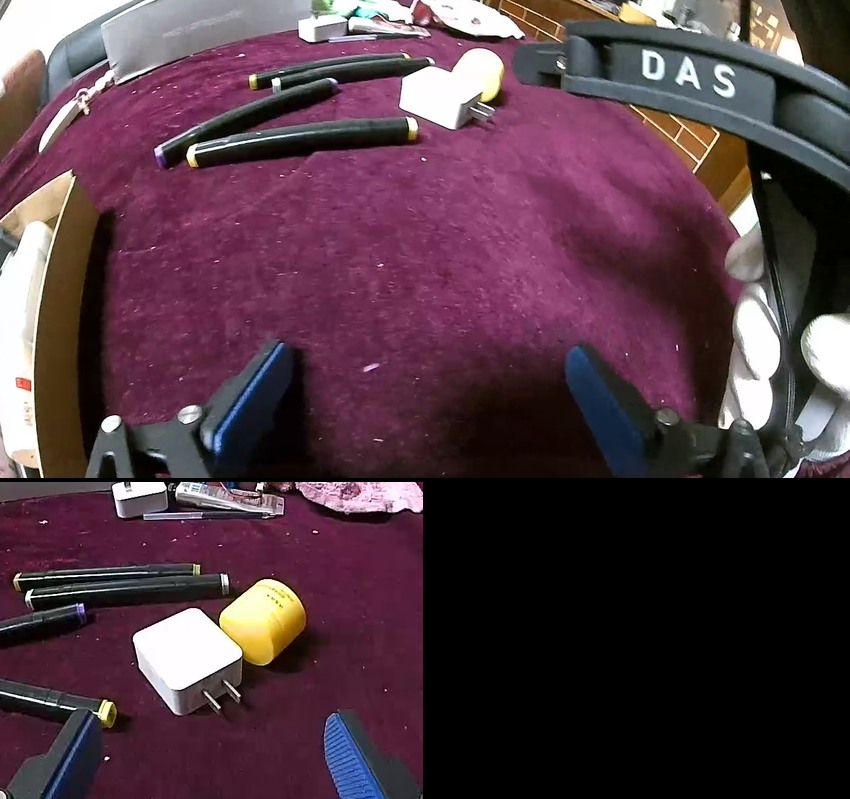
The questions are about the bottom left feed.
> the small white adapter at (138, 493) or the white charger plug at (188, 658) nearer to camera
white charger plug
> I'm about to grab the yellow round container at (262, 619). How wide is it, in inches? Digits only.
1.7
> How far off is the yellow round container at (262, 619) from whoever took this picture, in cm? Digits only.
21.9
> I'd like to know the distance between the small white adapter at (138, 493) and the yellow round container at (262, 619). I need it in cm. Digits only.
20.4
